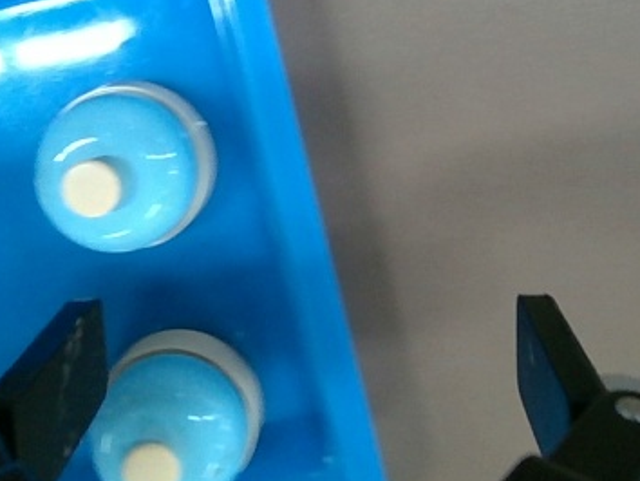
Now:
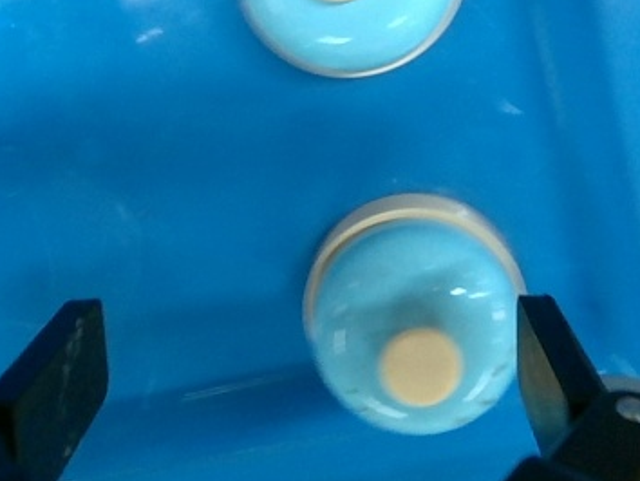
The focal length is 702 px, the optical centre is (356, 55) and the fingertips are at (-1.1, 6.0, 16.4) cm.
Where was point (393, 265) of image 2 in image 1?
[142, 390]
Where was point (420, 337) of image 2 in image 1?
[151, 446]
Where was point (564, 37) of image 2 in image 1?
[280, 219]
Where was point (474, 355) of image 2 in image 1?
[194, 459]
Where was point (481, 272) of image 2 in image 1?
[206, 396]
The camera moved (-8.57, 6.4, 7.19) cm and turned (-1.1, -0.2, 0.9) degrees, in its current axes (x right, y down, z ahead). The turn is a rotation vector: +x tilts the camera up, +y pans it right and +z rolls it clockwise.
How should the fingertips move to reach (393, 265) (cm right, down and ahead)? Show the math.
Match in image 1: (142, 390)
Lens distortion: small
Corrected for the turn = (142, 390) rotated by (1.1, 0.2, -0.9) degrees = (152, 377)
Disparity in x = 152 - 393 = -241 px
Pixels from centre = 152 - 356 = -204 px
Depth = (focal length × move right - pixels from centre × move ahead) / disparity = (702 × (-8.57) - (-204) × 7.19) / (-241) = (-6016.14 - (-1466.76)) / (-241) = -4549.38 / (-241) = 18.9 cm
Right of the camera = (x - centre x) × depth / focal length = (393 - 356) × 18.9 / 702 = 1.0 cm
Down from the camera = (y - centre y) × depth / focal length = (265 - 55) × 18.9 / 702 = 5.7 cm
From the fingertips = (right, down, depth) - fingertips = (1.0, 5.7, 18.9) - (-1.1, 6.0, 16.4) = (2.1, -0.3, 2.5) cm
Between the fingers? no
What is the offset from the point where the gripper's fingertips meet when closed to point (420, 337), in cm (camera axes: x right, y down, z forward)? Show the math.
Match in image 1: (151, 446)
Lens distortion: small
Corrected for the turn = (151, 446) rotated by (1.1, 0.2, -0.9) degrees = (162, 431)
Disparity in x = 162 - 420 = -258 px
Pixels from centre = 162 - 356 = -194 px
Depth = (focal length × move right - pixels from centre × move ahead) / disparity = (702 × (-8.57) - (-194) × 7.19) / (-258) = (-6016.14 - (-1394.86)) / (-258) = -4621.28 / (-258) = 17.9 cm
Right of the camera = (x - centre x) × depth / focal length = (420 - 356) × 17.9 / 702 = 1.6 cm
Down from the camera = (y - centre y) × depth / focal length = (337 - 55) × 17.9 / 702 = 7.2 cm
From the fingertips = (right, down, depth) - fingertips = (1.6, 7.2, 17.9) - (-1.1, 6.0, 16.4) = (2.7, 1.2, 1.5) cm
Between the fingers? maybe
